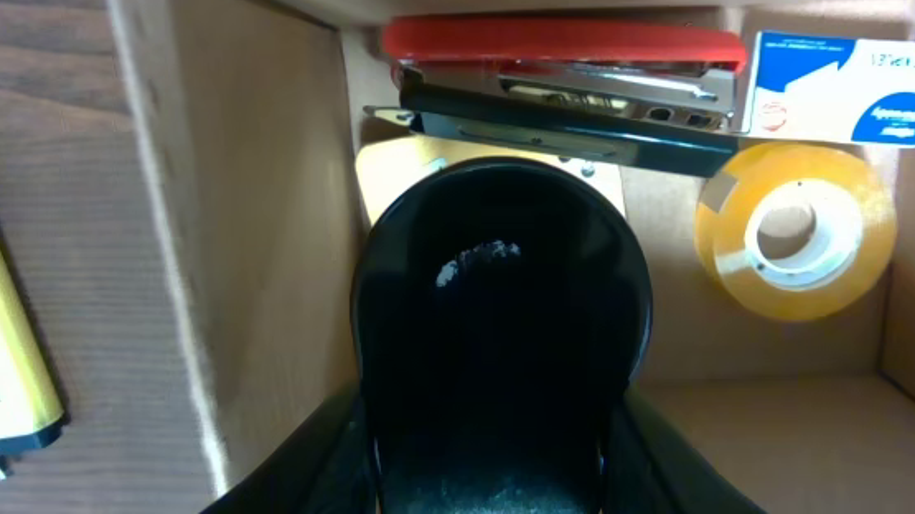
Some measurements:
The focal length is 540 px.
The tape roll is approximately 0.06 m in width.
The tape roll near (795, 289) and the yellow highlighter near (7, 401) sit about 0.27 m from each other.
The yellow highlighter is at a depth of 0.19 m.
